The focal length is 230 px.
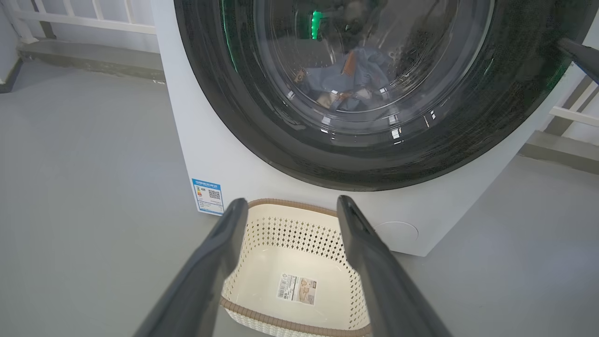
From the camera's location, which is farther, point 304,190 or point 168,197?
point 168,197

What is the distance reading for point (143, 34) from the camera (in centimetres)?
106.5

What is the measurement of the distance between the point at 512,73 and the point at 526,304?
55.2cm

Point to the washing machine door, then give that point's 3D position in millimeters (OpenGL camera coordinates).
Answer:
(262,117), at (-55, 71, -356)

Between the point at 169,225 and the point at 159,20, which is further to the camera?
the point at 169,225

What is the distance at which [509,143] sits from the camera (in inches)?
13.17

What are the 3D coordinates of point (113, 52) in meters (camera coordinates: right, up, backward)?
(-0.926, 0.553, -1.103)

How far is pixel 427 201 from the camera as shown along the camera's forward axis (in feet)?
1.396

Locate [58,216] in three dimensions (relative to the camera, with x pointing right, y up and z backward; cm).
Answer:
(-58.1, -13.1, -52.6)

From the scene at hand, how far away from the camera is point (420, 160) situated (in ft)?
1.097

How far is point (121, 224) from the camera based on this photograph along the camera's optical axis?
1.751ft

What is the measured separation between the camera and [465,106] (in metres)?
0.291

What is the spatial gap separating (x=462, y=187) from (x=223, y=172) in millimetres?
450

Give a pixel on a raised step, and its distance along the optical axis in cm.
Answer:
(84, 52), 106.9 cm

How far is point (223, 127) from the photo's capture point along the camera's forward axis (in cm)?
39.8

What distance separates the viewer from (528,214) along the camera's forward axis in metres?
0.723

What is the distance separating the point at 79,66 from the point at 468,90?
1626mm

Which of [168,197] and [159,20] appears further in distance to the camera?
[168,197]

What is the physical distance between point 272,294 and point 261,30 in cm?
47.1

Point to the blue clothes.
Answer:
[349, 77]
